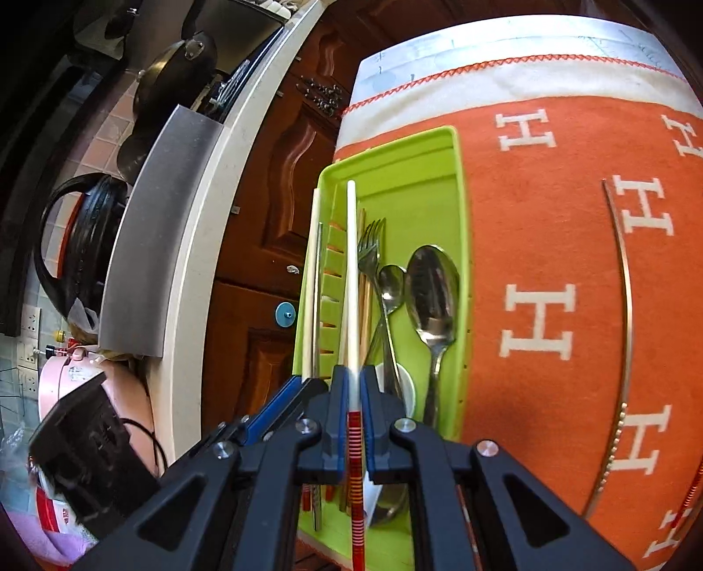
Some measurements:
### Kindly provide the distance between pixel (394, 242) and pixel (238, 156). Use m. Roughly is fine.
0.24m

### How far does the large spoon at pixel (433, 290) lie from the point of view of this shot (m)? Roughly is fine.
0.15m

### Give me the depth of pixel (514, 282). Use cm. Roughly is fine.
14cm

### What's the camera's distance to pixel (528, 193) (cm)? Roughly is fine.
14cm

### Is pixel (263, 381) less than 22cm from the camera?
nope

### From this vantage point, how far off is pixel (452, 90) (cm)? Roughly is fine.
19cm

